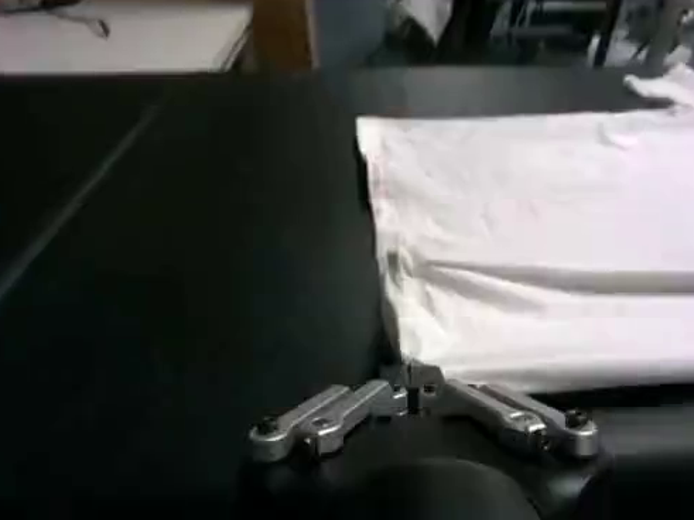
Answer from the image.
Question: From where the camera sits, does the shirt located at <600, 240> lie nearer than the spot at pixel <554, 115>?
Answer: yes

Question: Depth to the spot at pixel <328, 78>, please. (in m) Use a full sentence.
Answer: The spot at pixel <328, 78> lies at roughly 0.635 m from the camera.

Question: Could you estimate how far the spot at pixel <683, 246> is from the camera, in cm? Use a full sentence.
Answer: The spot at pixel <683, 246> lies at roughly 30.3 cm from the camera.

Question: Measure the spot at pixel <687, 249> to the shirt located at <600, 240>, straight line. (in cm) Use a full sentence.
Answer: A straight line from the spot at pixel <687, 249> to the shirt located at <600, 240> would be 5.8 cm long.

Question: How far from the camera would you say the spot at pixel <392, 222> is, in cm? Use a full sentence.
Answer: The range from the camera to the spot at pixel <392, 222> is 35.2 cm.

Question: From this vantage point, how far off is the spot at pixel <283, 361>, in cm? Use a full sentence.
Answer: From the viewpoint of this photo, the spot at pixel <283, 361> is 27.0 cm away.

